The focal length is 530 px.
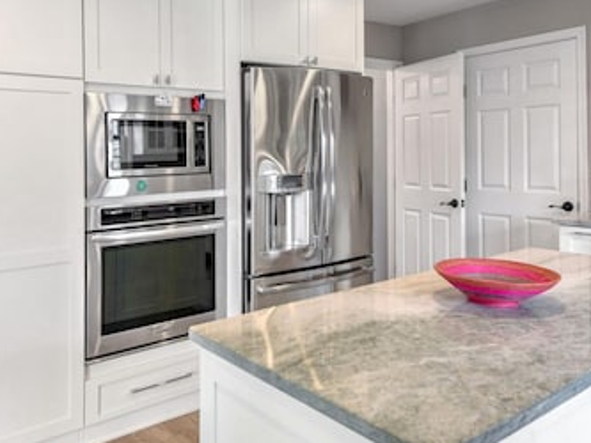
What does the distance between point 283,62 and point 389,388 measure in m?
2.26

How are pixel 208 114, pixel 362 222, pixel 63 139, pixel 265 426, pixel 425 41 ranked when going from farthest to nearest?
pixel 425 41
pixel 362 222
pixel 208 114
pixel 63 139
pixel 265 426

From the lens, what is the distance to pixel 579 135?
3.52 metres

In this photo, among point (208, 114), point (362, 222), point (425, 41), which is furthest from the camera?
point (425, 41)

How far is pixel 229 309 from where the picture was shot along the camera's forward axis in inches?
111

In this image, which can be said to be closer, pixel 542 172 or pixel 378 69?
pixel 542 172

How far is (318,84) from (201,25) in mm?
705

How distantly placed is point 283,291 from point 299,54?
1.32 metres

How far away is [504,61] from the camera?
3845 mm

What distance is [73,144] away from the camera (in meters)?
2.29

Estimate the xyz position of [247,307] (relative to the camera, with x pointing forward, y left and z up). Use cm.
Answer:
(280, 26, -45)

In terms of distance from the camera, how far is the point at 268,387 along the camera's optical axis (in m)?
1.03

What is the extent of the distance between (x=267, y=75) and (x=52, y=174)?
117 cm

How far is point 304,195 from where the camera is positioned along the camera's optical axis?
9.50 ft

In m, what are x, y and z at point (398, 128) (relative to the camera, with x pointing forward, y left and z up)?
(4.43, -0.84, 0.78)

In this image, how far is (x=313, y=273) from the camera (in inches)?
118

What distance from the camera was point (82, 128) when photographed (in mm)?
2305

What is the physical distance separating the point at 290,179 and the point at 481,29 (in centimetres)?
216

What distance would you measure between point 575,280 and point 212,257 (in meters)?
1.69

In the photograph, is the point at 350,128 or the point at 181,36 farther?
the point at 350,128

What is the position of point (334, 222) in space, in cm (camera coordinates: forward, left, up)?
(304, -21, 0)

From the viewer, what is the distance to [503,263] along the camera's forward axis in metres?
1.69
